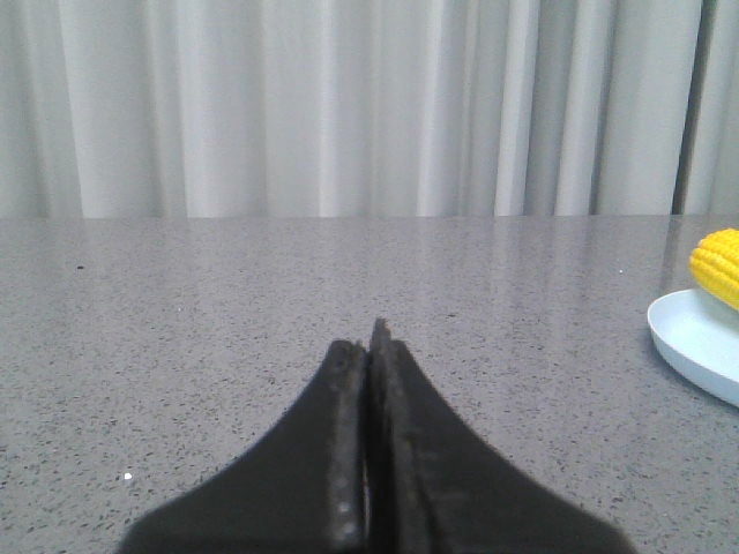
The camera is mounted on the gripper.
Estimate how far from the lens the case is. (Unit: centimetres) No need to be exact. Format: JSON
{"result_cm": null}
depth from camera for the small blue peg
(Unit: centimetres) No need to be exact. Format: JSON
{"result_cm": null}
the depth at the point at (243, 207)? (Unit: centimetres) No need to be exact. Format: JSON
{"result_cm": 76}
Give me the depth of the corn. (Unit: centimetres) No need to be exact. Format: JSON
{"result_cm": 40}
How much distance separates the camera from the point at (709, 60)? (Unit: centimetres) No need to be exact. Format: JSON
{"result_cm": 73}
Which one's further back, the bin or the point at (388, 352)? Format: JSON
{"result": null}
